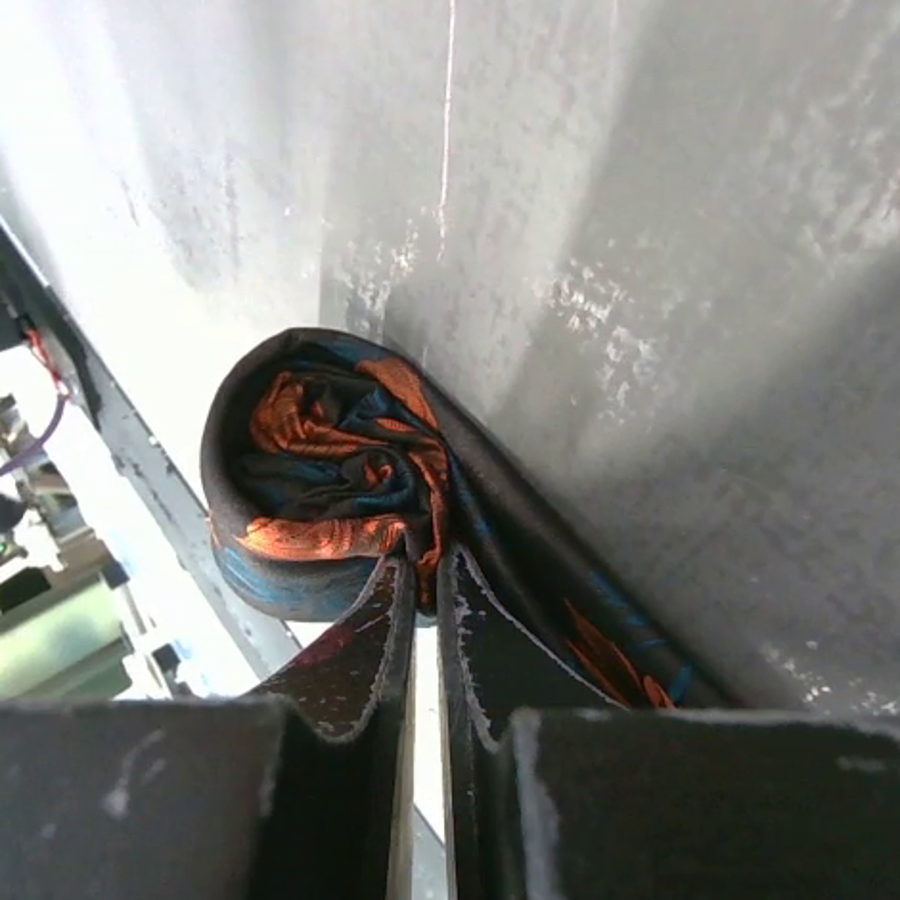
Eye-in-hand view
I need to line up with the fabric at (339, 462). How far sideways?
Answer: Measured sideways from the fingers, the position of the fabric at (339, 462) is 17 millimeters left.
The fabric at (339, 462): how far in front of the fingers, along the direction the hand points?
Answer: Along the tool axis, the fabric at (339, 462) sits beyond the tool tip by 10 millimeters.
